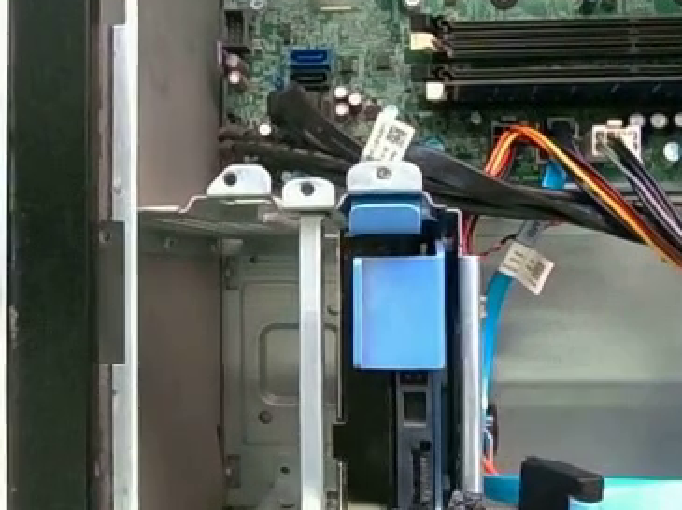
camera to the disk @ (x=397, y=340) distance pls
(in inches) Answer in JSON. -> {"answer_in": 6.7}
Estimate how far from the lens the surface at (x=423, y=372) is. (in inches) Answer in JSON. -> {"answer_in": 6.9}
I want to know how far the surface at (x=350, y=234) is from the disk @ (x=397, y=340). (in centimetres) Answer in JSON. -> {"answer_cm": 2.7}
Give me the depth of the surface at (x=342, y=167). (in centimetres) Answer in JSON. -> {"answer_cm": 25.4}
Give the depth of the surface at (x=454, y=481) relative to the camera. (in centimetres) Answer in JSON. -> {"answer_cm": 17.9}
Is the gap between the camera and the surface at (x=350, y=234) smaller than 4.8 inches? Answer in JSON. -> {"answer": false}
